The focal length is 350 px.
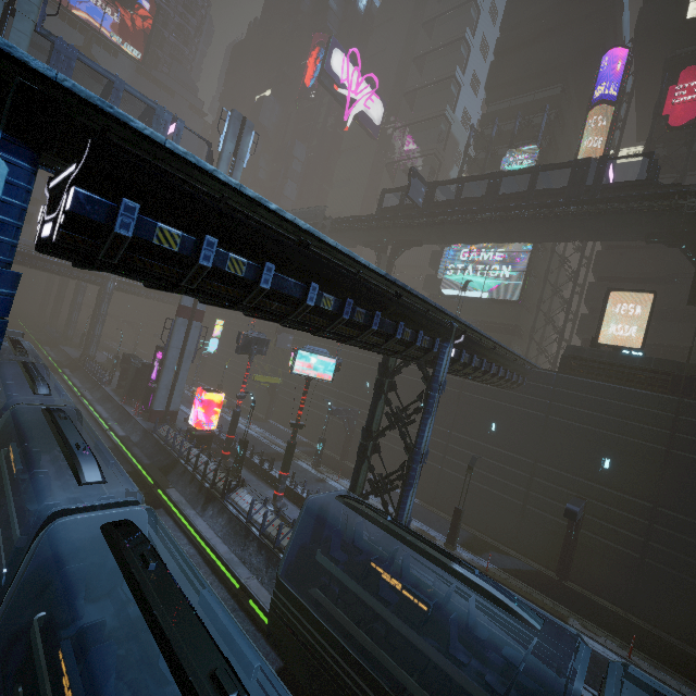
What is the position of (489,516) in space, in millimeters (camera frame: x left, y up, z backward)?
(-9819, -11625, -24078)

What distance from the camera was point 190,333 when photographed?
98.0 feet

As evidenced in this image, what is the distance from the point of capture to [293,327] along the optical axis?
10555 mm

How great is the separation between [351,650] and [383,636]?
2.27 metres

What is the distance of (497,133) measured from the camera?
40031 mm

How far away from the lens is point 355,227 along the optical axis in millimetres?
38625

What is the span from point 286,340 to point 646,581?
33.6 metres

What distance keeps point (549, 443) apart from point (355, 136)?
201 ft

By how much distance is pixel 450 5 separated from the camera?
177 feet

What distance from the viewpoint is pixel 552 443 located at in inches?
885

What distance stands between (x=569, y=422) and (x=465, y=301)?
69.4 feet

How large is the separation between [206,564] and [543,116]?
47.1 m

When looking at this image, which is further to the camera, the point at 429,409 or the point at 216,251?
the point at 429,409

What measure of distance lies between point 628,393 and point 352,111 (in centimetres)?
5401

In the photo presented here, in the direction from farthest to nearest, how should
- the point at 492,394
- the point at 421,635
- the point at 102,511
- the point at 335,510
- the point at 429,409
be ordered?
the point at 492,394 > the point at 429,409 > the point at 335,510 > the point at 421,635 > the point at 102,511

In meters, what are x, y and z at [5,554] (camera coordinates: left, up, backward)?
(9.62, -5.80, -9.79)

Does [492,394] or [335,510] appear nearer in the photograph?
[335,510]

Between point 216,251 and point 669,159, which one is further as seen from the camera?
point 669,159

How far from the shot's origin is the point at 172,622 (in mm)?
5164

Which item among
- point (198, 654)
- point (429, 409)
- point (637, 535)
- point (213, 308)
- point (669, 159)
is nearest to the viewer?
point (198, 654)

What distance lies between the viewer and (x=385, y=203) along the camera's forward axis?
56125mm

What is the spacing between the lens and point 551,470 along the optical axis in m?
22.1

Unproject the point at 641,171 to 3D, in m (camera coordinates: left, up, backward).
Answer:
(-24.91, 15.02, -29.58)
